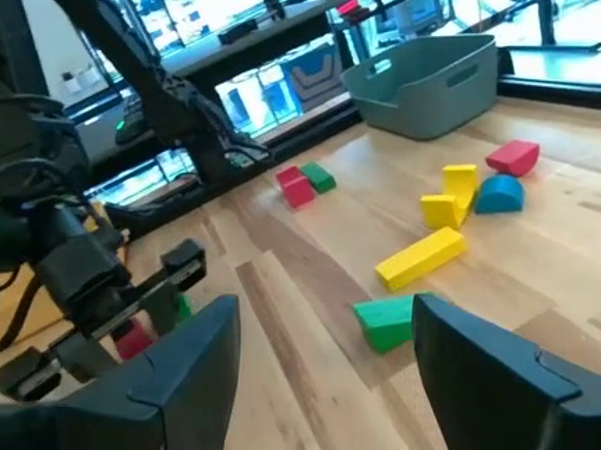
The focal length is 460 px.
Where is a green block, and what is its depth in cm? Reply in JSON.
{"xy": [384, 315], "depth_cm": 31.1}
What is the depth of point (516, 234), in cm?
36.0
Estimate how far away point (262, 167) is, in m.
0.691
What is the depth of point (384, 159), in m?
0.566
